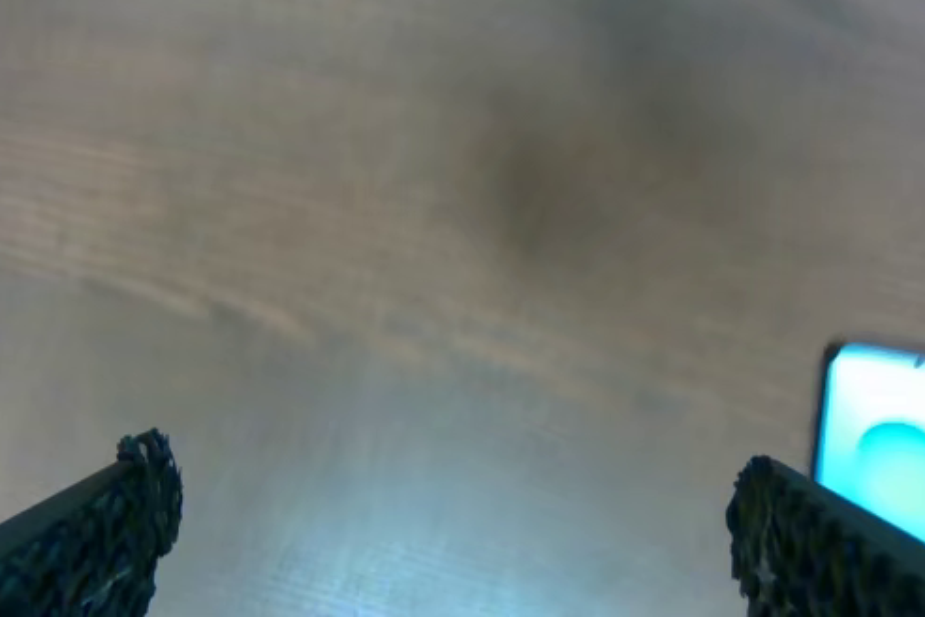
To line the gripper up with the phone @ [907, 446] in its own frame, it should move 20.8cm right and 11.8cm down.
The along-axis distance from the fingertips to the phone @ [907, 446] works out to 14.4cm.
